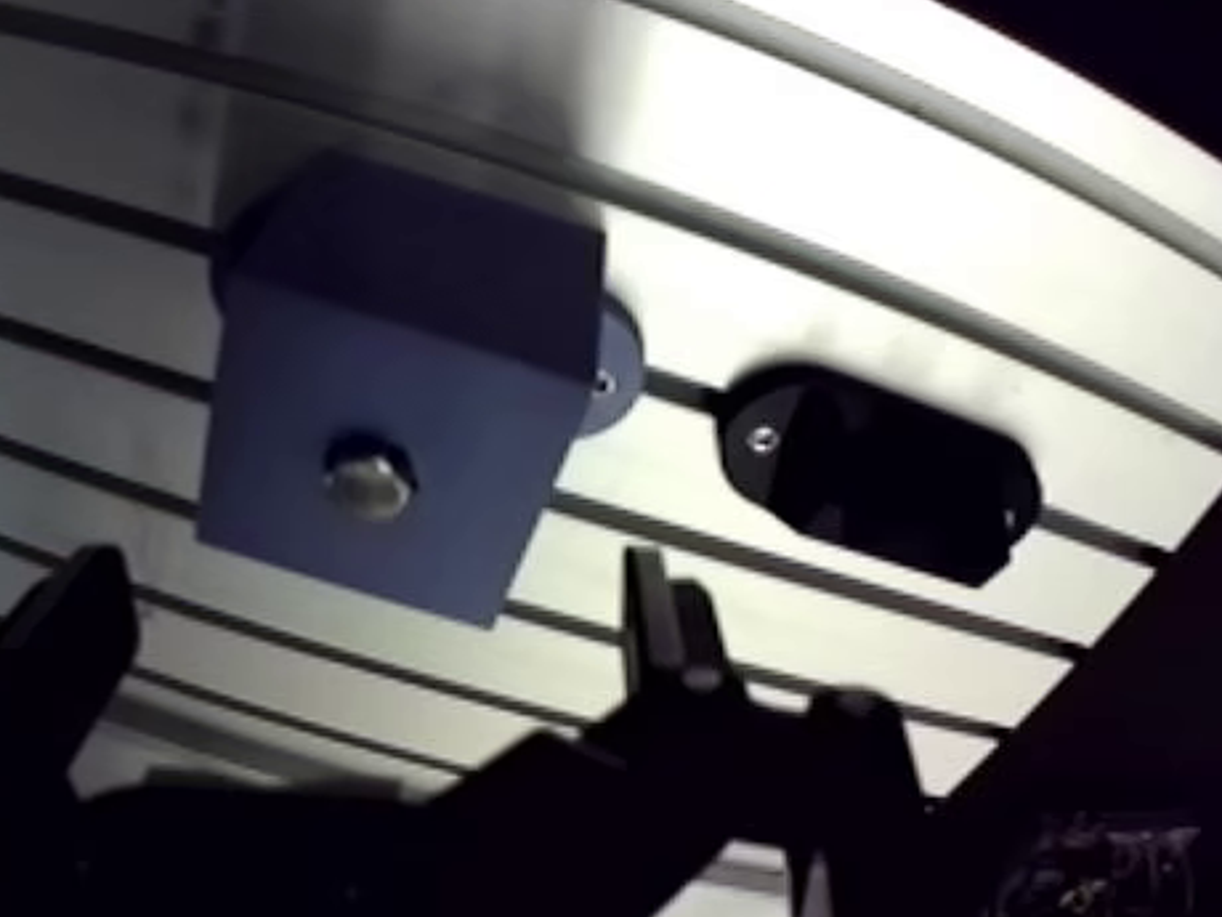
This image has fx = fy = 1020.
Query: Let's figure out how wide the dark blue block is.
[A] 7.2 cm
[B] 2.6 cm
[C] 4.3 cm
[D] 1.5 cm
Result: A
